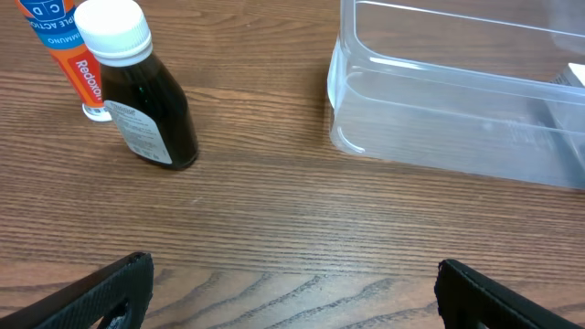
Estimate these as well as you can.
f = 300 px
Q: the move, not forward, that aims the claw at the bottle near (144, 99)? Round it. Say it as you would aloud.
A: eight centimetres to the left, three centimetres up
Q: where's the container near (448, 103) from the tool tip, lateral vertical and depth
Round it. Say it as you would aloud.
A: ten centimetres to the right, two centimetres up, twelve centimetres forward
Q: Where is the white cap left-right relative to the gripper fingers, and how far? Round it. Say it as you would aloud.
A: eight centimetres to the left
